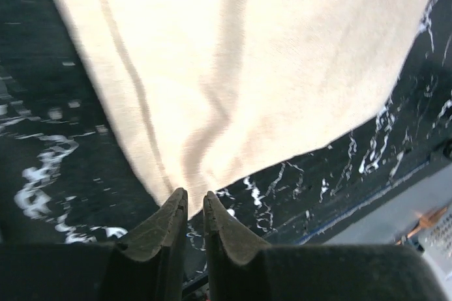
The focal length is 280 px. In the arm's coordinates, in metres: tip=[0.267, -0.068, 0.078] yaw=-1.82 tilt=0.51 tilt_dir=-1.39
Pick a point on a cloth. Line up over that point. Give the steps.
Cloth: at (237, 81)
Spot straight below the gripper: (156, 137)
Error right in the picture: about 0.062 m
Error up in the picture: about 0.028 m
Picture right, in the arm's axes = (cos(yaw), sin(yaw)) = (cos(-1.82), sin(-1.82)) = (-0.247, -0.969)
Picture up, in the arm's axes = (-sin(yaw), cos(yaw)) = (0.969, -0.247)
Move = error right * picture right + error up * picture up = 0.062 * (-0.247, -0.969) + 0.028 * (0.969, -0.247) = (0.012, -0.067) m
Goal = tip + move = (0.267, -0.068) + (0.012, -0.067) = (0.279, -0.135) m
Length of the move = sqrt(0.012^2 + (-0.067)^2) = 0.068 m
Lined up before the move (within 0.02 m)? 0.068 >= 0.02, so no
